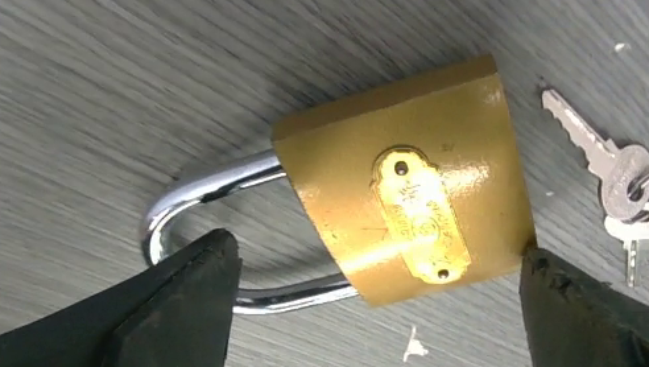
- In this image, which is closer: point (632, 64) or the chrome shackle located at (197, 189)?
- point (632, 64)
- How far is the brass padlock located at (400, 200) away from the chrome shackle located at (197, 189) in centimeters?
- roughly 5.2 cm
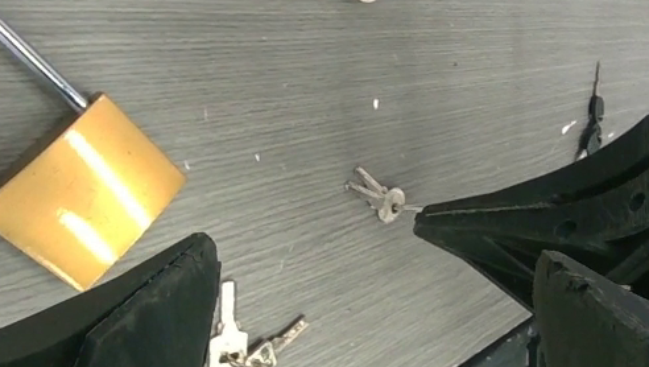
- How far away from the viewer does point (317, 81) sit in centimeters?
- roughly 28.5 cm
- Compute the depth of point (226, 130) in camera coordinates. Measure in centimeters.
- roughly 25.6 cm
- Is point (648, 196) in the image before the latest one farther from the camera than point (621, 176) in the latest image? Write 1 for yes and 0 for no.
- 0
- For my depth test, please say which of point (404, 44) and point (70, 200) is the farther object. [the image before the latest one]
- point (70, 200)
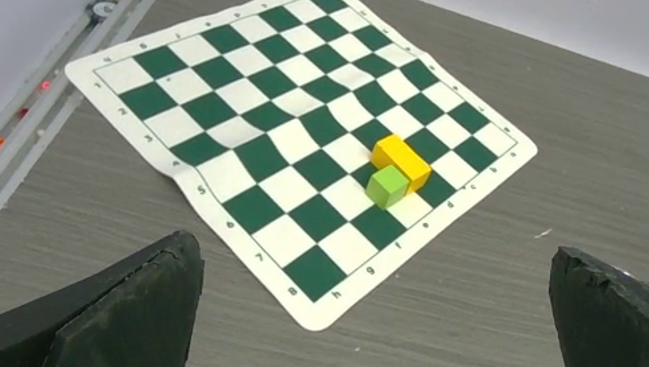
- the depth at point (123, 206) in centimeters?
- roughly 45.1 cm
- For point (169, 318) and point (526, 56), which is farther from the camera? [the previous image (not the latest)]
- point (526, 56)
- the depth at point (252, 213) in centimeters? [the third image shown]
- roughly 46.8 cm
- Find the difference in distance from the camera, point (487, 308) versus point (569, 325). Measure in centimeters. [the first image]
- roughly 8.2 cm
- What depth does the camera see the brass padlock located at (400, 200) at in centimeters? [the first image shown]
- roughly 12.7 cm
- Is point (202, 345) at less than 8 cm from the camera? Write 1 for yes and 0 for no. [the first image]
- 0
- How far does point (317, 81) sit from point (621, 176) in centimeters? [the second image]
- roughly 14.9 cm
